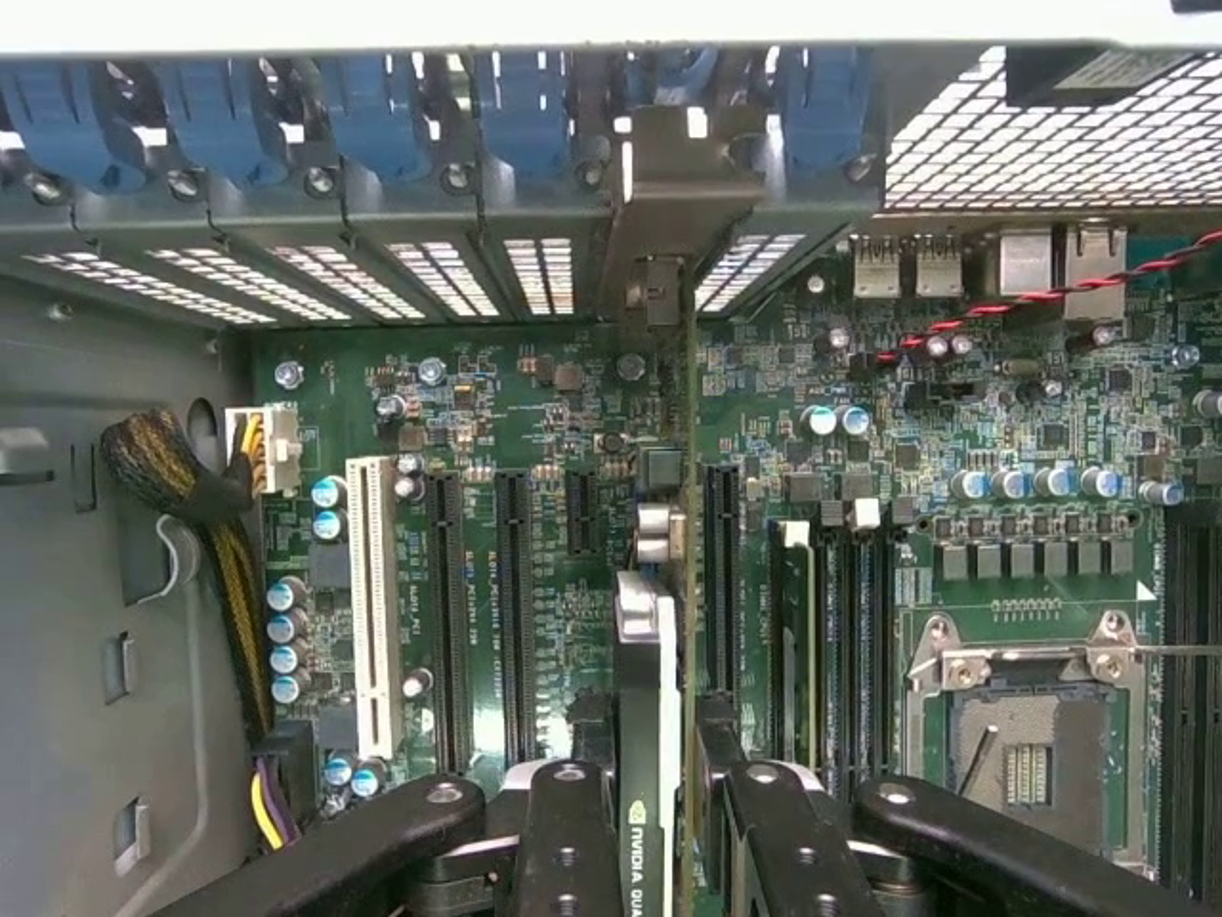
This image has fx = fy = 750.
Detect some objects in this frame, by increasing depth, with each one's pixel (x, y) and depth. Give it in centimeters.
1. blue plastic clip: [67, 119]; 9.8 cm
2. blue plastic clip: [222, 119]; 9.8 cm
3. blue plastic clip: [375, 111]; 10.0 cm
4. blue plastic clip: [522, 94]; 10.0 cm
5. blue plastic clip: [823, 94]; 10.1 cm
6. blue plastic clip: [682, 79]; 10.6 cm
7. black yellow cable bundle: [147, 453]; 15.3 cm
8. white PCI slot: [369, 480]; 21.0 cm
9. black expansion slot: [581, 491]; 22.2 cm
10. silver capacitor: [369, 778]; 22.2 cm
11. black expansion slot: [720, 484]; 22.2 cm
12. black expansion slot: [512, 488]; 22.3 cm
13. black expansion slot: [453, 709]; 22.5 cm
14. silver capacitor: [1049, 482]; 22.6 cm
15. silver capacitor: [1005, 484]; 22.6 cm
16. silver capacitor: [967, 484]; 22.7 cm
17. green motherboard: [919, 566]; 23.0 cm
18. silver capacitor: [1156, 493]; 23.0 cm
19. silver capacitor: [1207, 404]; 23.0 cm
20. black expansion slot: [1190, 822]; 23.5 cm

